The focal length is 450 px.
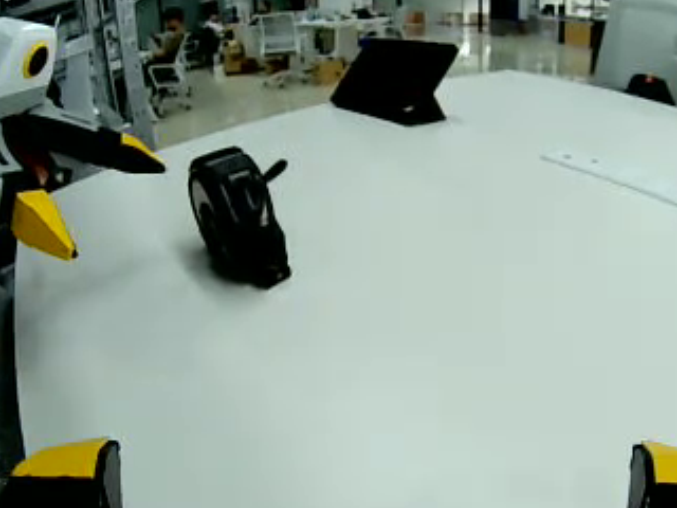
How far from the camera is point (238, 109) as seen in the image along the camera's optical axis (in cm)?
364.6

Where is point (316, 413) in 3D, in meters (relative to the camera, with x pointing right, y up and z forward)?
(-0.012, -0.082, 0.221)

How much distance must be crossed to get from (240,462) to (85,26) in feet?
5.630

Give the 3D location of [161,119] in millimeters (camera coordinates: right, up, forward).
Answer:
(-1602, 1174, 3674)

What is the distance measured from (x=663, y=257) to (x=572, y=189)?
0.448 feet

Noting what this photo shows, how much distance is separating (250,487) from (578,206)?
36.9cm

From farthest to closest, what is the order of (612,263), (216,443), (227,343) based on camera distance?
(612,263), (227,343), (216,443)

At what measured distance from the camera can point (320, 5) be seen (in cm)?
506.8

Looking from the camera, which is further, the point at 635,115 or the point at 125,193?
the point at 635,115

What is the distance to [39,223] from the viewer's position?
199mm

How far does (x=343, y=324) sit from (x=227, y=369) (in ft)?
0.253

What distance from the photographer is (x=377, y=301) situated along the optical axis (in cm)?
29.6

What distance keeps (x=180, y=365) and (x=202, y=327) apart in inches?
1.42

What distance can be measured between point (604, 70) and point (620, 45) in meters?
0.092

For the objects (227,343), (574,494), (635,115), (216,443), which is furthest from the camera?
(635,115)

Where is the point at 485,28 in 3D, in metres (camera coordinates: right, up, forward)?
(1.722, 2.687, 4.657)

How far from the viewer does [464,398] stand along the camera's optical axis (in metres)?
0.219

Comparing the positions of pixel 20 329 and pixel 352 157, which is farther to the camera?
pixel 352 157

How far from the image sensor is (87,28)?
4.295 feet

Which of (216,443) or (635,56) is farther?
(635,56)

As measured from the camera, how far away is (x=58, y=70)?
3.147 ft

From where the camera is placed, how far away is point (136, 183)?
53.9 cm

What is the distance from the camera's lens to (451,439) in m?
0.199
